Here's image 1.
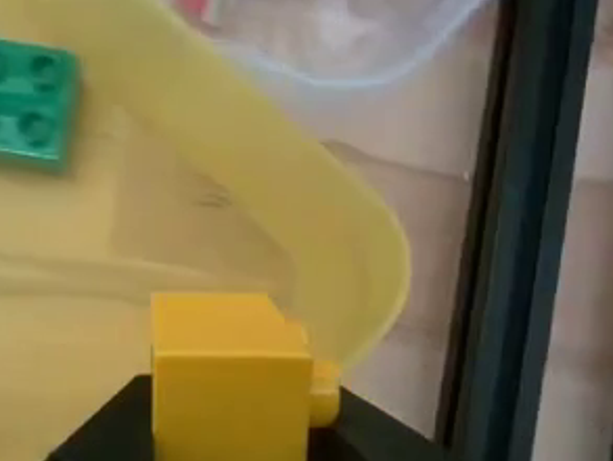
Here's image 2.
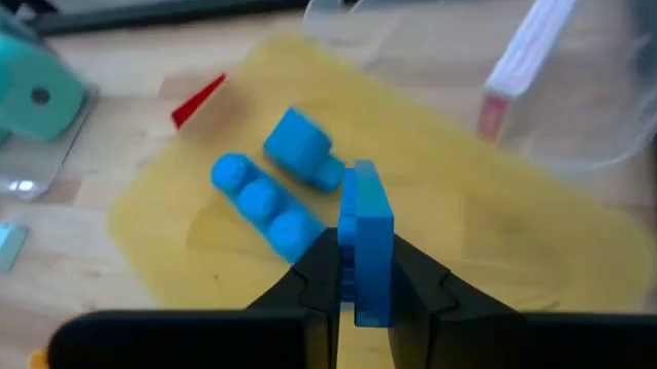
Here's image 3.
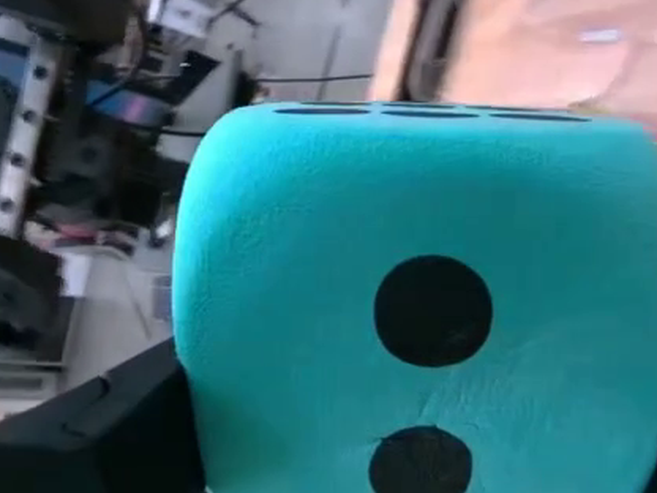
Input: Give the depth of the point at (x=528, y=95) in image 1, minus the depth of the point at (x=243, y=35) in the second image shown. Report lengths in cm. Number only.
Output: -13.0
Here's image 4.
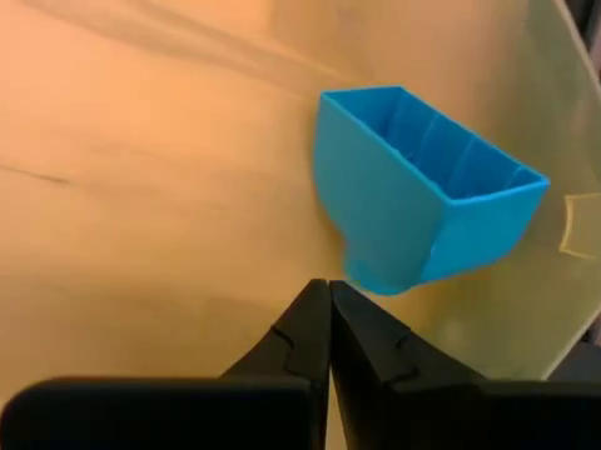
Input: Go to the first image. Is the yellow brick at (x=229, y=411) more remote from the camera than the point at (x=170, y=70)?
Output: No
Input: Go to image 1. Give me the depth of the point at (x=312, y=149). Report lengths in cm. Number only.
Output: 15.1
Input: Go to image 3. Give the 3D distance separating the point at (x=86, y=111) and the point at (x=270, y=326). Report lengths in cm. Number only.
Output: 21.6
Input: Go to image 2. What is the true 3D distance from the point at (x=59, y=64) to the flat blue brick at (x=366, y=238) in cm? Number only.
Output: 41.5
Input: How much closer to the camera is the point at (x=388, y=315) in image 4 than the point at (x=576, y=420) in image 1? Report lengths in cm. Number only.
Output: 14.3
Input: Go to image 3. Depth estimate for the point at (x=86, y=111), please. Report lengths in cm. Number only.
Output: 24.9
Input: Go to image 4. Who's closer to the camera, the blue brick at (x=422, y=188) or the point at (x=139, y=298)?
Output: blue brick at (x=422, y=188)
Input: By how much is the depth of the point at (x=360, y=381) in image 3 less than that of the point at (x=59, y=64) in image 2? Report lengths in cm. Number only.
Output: 26.9
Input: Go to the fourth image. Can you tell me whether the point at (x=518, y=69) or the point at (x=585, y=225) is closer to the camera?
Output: point at (x=585, y=225)
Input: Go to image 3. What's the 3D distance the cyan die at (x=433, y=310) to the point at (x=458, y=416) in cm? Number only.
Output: 1.8
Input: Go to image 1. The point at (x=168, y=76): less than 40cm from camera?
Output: Yes
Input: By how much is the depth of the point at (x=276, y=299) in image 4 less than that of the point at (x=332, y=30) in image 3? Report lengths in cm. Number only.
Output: 295.6
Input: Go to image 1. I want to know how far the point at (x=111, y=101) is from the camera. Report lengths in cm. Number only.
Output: 20.7
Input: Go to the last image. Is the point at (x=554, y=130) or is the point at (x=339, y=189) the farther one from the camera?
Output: point at (x=554, y=130)
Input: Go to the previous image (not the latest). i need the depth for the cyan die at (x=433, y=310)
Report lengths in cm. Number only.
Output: 7.3
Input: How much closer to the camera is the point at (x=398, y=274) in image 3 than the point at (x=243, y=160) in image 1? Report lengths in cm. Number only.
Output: 12.3
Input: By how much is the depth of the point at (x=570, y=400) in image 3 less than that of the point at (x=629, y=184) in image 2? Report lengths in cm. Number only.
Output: 13.1
